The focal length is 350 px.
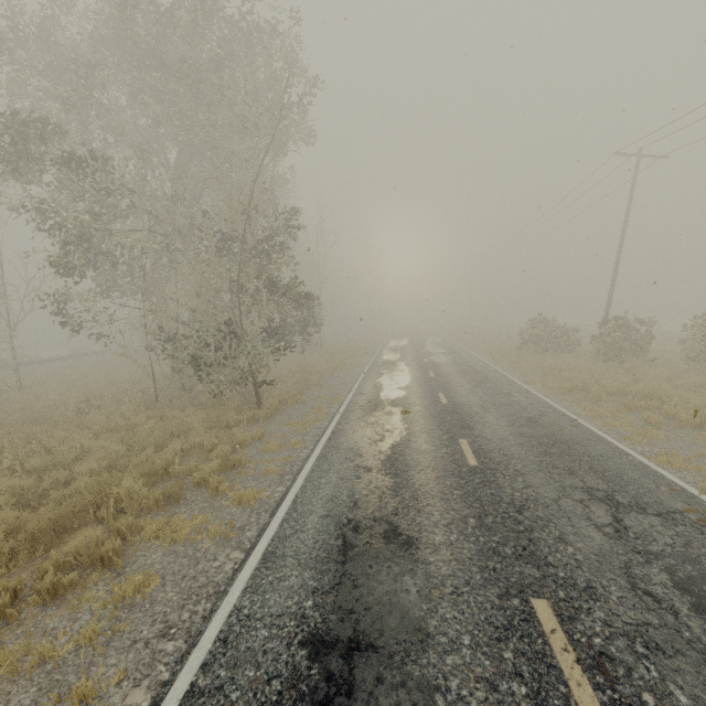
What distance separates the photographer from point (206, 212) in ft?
38.9

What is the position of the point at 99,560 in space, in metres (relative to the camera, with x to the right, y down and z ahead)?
(-3.75, 3.08, 5.23)

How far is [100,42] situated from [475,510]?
18.2 meters

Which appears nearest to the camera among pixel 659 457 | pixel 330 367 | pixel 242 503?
pixel 242 503

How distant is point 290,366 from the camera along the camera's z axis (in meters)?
23.7

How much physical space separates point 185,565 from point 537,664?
183 inches

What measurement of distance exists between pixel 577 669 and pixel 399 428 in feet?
22.5

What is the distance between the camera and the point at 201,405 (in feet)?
49.1

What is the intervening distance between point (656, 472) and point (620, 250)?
63.0 ft

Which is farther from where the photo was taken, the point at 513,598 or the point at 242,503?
the point at 242,503

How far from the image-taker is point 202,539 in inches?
230

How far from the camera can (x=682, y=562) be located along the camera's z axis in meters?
4.50

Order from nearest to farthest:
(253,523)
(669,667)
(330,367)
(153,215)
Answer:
(669,667) → (253,523) → (153,215) → (330,367)

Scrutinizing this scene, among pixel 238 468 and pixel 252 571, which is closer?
pixel 252 571

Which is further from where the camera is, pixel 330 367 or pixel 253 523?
pixel 330 367

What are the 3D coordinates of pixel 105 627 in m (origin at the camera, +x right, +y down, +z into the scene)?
(-2.98, 3.30, 4.25)

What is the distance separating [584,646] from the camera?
3.42 meters

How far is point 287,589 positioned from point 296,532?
119cm

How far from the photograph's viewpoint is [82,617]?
14.5ft

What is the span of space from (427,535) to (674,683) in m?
2.75

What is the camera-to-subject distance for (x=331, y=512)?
19.9 ft

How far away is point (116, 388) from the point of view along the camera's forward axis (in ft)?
56.0

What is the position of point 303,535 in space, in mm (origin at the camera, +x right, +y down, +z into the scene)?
(-764, 2840, 5492)
